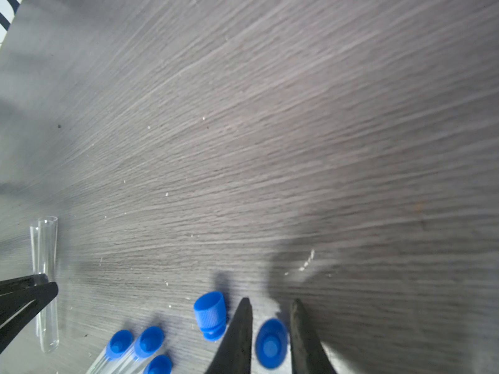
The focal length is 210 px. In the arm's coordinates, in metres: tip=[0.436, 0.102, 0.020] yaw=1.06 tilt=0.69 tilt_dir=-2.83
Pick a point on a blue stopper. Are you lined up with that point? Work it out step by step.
Blue stopper: at (270, 343)
Where the gripper would land if lowered vertically: (287, 300)
Gap right in the picture ≈ 0.000 m
Gap up in the picture ≈ -0.012 m
Picture right, in the arm's axes = (cos(yaw), sin(yaw)) = (cos(1.06), sin(1.06)) = (0.489, 0.872)
Picture up, in the arm's axes = (-sin(yaw), cos(yaw)) = (-0.872, 0.489)
Move = gap right × picture right + gap up × picture up = 0.000 × (0.489, 0.872) + (-0.012) × (-0.872, 0.489) = (0.010, -0.006) m
Goal = tip + move = (0.436, 0.102) + (0.010, -0.006) = (0.446, 0.096) m
Distance to move = √(0.010² + (-0.006)²) = 0.012 m
Lined up (within 0.02 m)? 0.012 < 0.02, so yes
